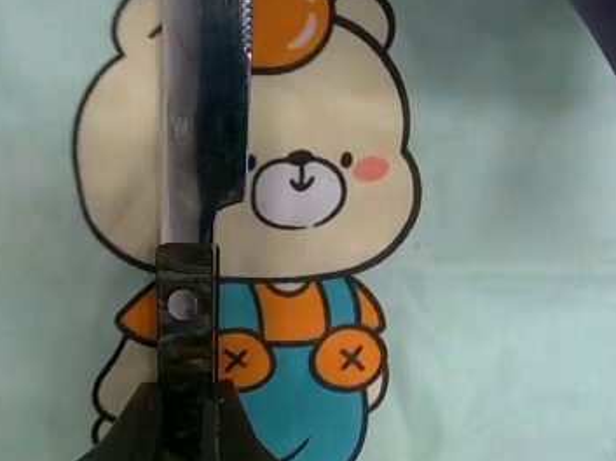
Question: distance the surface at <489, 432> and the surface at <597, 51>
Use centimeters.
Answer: ~8.2 cm

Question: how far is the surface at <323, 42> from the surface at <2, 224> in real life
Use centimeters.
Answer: I get 7.7 cm.

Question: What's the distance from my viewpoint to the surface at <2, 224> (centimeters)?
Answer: Around 14.3 cm.

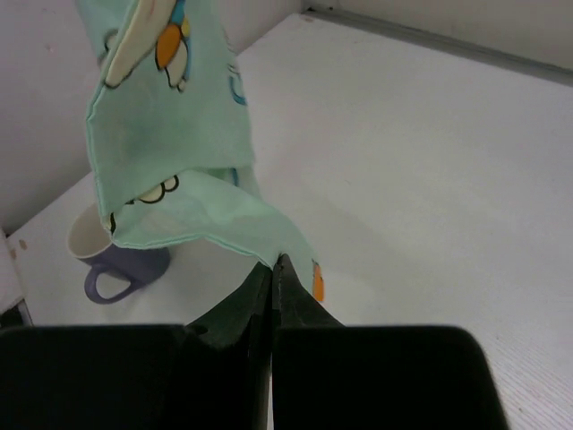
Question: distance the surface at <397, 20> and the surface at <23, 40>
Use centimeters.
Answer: ~58.1 cm

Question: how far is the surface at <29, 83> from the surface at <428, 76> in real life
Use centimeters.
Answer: I get 59.9 cm.

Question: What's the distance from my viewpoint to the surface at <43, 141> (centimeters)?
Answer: Around 57.9 cm.

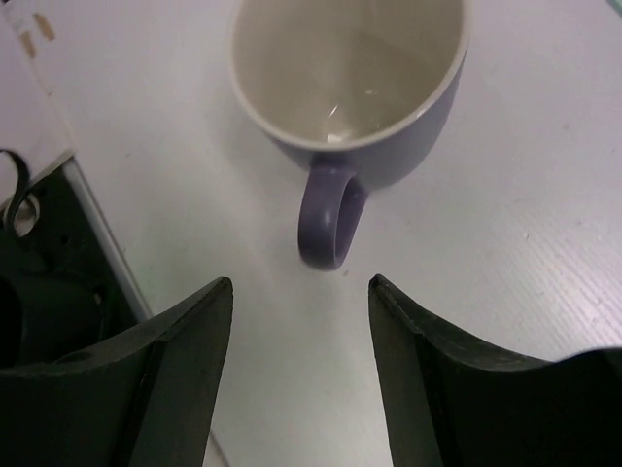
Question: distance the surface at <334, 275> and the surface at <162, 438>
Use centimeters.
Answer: ~14.5 cm

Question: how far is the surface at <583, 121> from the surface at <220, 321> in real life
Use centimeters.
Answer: I get 20.5 cm.

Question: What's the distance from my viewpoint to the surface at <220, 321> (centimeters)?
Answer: Around 12.8 cm.

